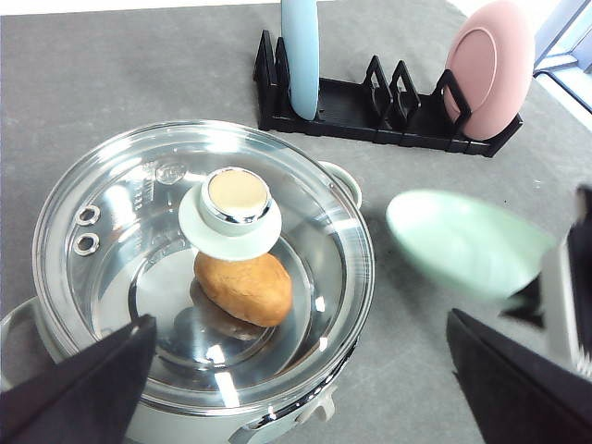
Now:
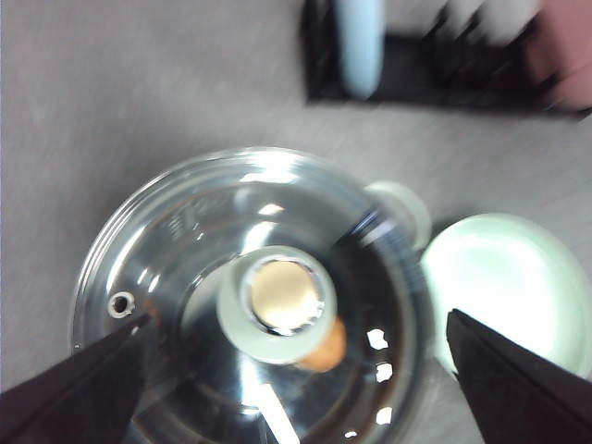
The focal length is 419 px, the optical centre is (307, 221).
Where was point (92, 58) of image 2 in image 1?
[68, 81]
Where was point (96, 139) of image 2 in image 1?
[65, 141]
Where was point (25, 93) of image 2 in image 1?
[2, 103]
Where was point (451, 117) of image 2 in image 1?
[385, 146]
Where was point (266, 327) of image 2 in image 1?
[222, 214]
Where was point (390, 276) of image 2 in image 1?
[333, 230]
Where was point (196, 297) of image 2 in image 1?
[154, 271]
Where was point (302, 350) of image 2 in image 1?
[253, 250]
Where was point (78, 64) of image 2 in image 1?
[54, 84]
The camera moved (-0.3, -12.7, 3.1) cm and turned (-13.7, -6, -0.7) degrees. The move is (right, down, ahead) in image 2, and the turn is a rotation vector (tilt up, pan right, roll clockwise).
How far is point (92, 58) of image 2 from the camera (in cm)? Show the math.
Same point in image 1: (68, 81)
Lens distortion: small
Corrected for the turn = (68, 81) rotated by (13.7, 6, 0.7) degrees = (102, -34)
Shift in y = -34 - 58 = -92 px
Pixels from centre = -34 - 221 = -255 px
Depth = (focal length · move down - pixels from centre · move ahead) / shift = (419 · (-12.7) - (-255) · 3.1) / (-92) = (-5321.3 - (-790.5)) / (-92) = -4530.8 / (-92) = 49.2 cm
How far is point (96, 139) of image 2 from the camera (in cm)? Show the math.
Same point in image 1: (65, 141)
Lens distortion: small
Corrected for the turn = (65, 141) rotated by (13.7, 6, 0.7) degrees = (106, 35)
Shift in y = 35 - 139 = -104 px
Pixels from centre = 35 - 221 = -186 px
Depth = (focal length · move down - pixels from centre · move ahead) / shift = (419 · (-12.7) - (-186) · 3.1) / (-104) = (-5321.3 - (-576.6)) / (-104) = -4744.7 / (-104) = 45.6 cm
